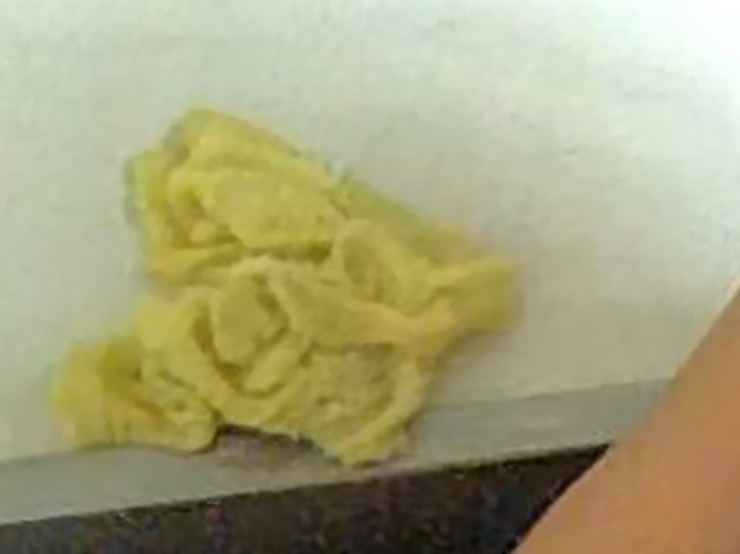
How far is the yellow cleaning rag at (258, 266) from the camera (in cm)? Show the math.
Endpoints: (127, 170), (517, 306)
Real size ≈ 11.9 cm
Apparent size = √((517 - 127)² + (306 - 170)²) = 413 px
Focal length ≈ 1630 px
Distance from the camera = focal length × real size / apparent size = 1630 × 11.9 / 413 = 47.0 cm
